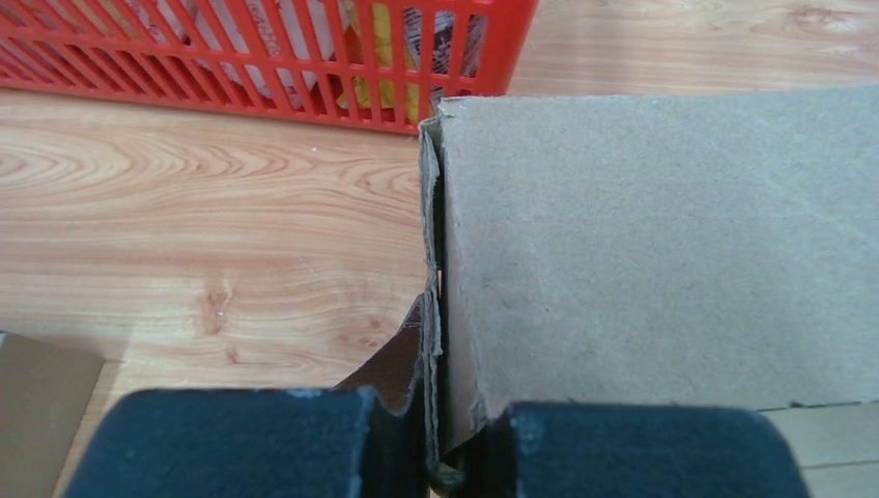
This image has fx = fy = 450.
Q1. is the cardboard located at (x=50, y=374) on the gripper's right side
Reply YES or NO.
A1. NO

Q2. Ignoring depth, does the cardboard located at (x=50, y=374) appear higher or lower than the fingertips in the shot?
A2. lower

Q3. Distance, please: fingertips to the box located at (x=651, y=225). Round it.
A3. 9 cm

